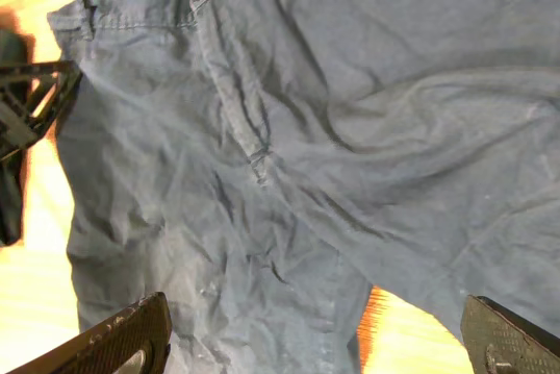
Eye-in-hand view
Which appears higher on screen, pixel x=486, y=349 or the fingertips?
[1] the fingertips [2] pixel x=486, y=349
1
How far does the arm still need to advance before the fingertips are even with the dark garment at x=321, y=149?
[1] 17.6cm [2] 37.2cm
1
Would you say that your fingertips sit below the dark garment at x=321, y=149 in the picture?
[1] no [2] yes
2
